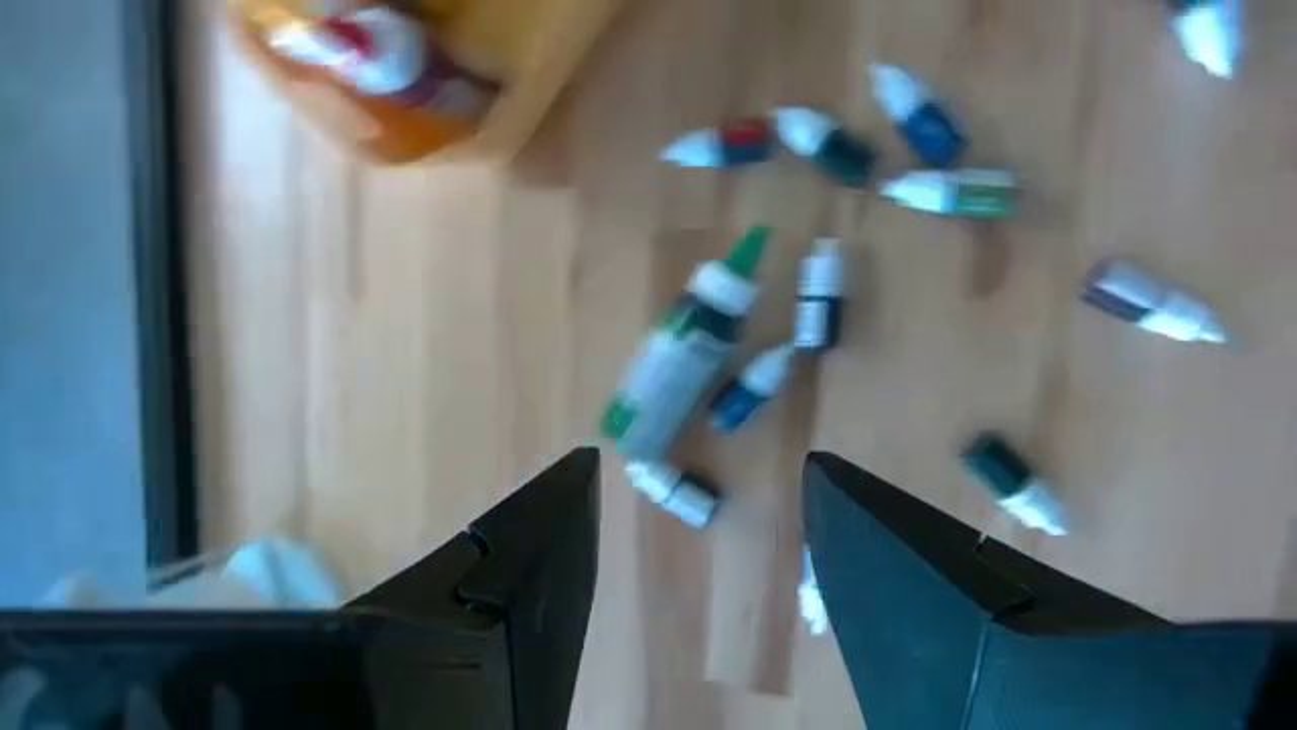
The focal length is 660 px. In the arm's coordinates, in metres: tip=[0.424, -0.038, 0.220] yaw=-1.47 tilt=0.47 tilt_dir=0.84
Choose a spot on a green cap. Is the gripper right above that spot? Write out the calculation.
Green cap: pixel (748, 252)
Spot straight below the gripper: (821, 407)
Error right in the picture ≈ -0.029 m
Error up in the picture ≈ 0.070 m
Picture right, in the arm's axes = (cos(yaw), sin(yaw)) = (cos(-1.47), sin(-1.47)) = (0.101, -0.995)
Picture up, in the arm's axes = (-sin(yaw), cos(yaw)) = (0.995, 0.101)
Move = error right × picture right + error up × picture up = -0.029 × (0.101, -0.995) + 0.070 × (0.995, 0.101) = (0.067, 0.036) m
Target = tip + move = (0.424, -0.038) + (0.067, 0.036) = (0.491, -0.002) m
Length of the move = √(0.067² + 0.036²) = 0.076 m
Lined up (within 0.02 m)? 0.076 ≥ 0.02, so no
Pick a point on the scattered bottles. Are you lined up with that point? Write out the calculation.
Scattered bottles: pixel (811, 305)
Spot straight below the gripper: (821, 407)
Error right in the picture ≈ -0.002 m
Error up in the picture ≈ 0.046 m
Picture right, in the arm's axes = (cos(yaw), sin(yaw)) = (cos(-1.47), sin(-1.47)) = (0.101, -0.995)
Picture up, in the arm's axes = (-sin(yaw), cos(yaw)) = (0.995, 0.101)
Move = error right × picture right + error up × picture up = -0.002 × (0.101, -0.995) + 0.046 × (0.995, 0.101) = (0.046, 0.007) m
Target = tip + move = (0.424, -0.038) + (0.046, 0.007) = (0.470, -0.031) m
Length of the move = √(0.046² + 0.007²) = 0.047 m
Lined up (within 0.02 m)? 0.047 ≥ 0.02, so no
